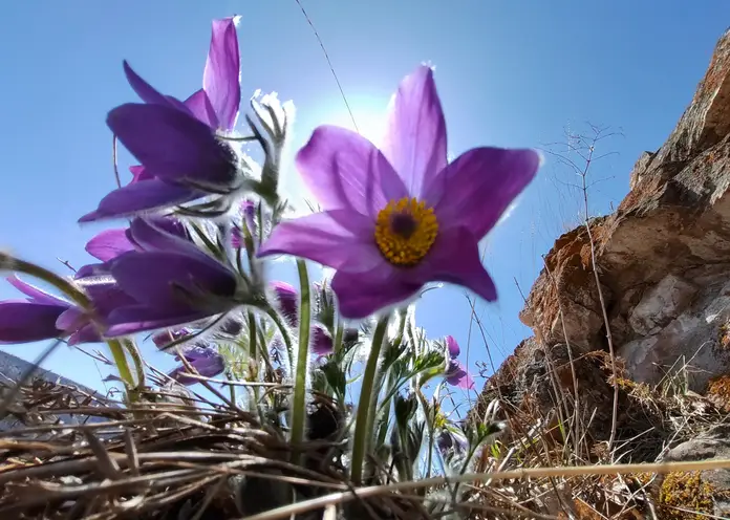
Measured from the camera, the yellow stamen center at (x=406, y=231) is 18 cm away.
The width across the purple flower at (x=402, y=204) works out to 6 cm.
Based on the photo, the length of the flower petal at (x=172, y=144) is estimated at 3 cm.
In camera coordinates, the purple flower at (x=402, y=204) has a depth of 19 cm.
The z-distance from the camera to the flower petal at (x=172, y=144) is 18 cm.
